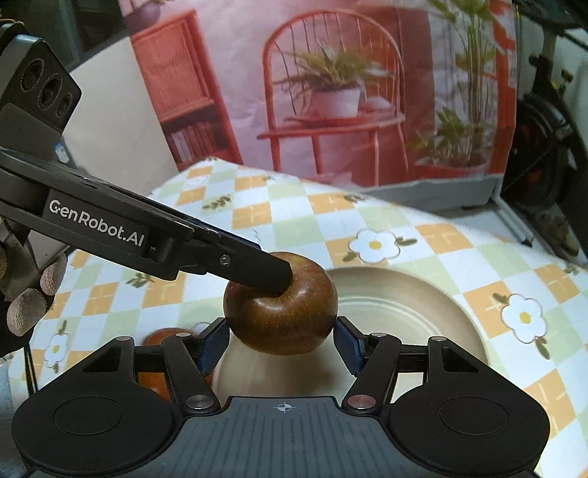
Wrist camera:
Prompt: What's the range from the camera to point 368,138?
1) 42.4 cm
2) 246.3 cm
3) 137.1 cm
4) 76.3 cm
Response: 4) 76.3 cm

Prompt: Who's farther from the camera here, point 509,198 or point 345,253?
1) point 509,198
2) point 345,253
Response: 1) point 509,198

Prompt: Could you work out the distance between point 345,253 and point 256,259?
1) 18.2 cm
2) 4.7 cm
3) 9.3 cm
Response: 1) 18.2 cm

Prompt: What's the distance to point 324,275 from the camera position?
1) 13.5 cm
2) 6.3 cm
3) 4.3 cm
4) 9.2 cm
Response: 1) 13.5 cm

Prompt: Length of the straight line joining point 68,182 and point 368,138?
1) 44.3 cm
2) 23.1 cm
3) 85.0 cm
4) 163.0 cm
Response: 3) 85.0 cm

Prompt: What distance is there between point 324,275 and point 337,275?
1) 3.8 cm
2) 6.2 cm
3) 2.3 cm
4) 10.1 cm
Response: 4) 10.1 cm

